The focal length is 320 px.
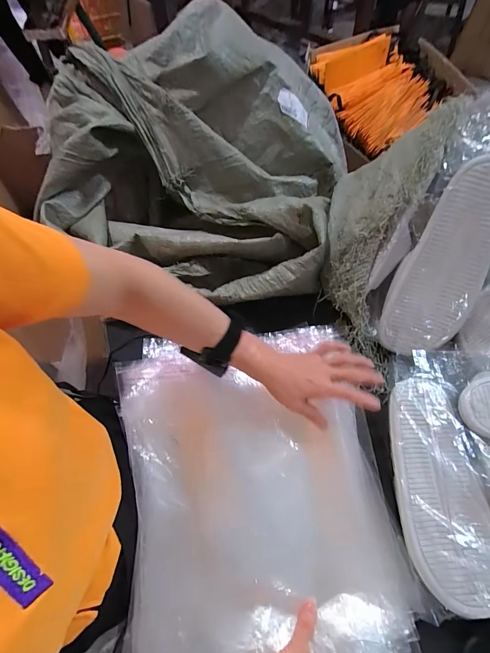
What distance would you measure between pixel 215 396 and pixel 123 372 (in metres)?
0.13

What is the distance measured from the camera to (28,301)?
0.780ft

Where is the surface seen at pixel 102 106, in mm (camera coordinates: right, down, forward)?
(-238, -365, 596)

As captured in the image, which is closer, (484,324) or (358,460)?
(358,460)

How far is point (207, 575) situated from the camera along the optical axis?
386mm

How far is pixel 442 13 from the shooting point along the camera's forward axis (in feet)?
6.43

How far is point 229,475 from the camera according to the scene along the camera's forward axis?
43.2 centimetres

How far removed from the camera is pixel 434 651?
1.267 ft

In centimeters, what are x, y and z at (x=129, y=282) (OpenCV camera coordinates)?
(-10.9, -3.9, 32.1)

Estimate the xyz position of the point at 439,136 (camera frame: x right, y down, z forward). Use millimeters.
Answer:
(256, -243, 443)

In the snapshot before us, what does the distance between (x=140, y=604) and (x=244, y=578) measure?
127mm

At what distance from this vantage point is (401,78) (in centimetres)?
116.3

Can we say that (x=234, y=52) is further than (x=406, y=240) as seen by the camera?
Yes

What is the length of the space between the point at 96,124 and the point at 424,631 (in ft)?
2.97

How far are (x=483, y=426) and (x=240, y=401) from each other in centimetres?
33.2

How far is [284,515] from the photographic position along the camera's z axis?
412mm

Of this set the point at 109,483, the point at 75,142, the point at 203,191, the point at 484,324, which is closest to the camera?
the point at 109,483

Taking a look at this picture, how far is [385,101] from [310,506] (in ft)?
4.33

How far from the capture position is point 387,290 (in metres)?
0.53

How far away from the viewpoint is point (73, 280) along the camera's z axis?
9.91 inches

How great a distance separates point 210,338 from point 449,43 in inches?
104.96

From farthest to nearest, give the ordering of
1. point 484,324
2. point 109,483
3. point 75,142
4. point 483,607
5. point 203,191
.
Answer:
point 203,191
point 75,142
point 484,324
point 483,607
point 109,483
